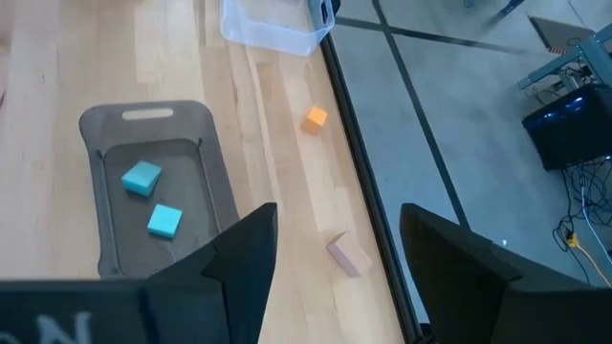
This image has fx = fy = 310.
How wide do my fingers need to spread to hold the item at pixel (348, 253) (cm)? Answer in JSON.
=> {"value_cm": 3.9}
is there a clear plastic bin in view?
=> Yes, there's a clear plastic bin at the top of the photo.
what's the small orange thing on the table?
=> an orange block
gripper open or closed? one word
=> open
